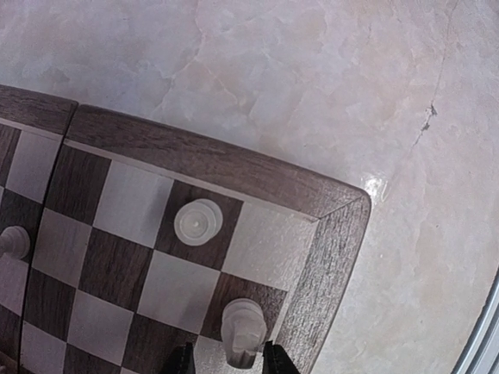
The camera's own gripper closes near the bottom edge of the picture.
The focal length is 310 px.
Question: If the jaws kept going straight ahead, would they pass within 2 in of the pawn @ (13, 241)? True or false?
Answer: false

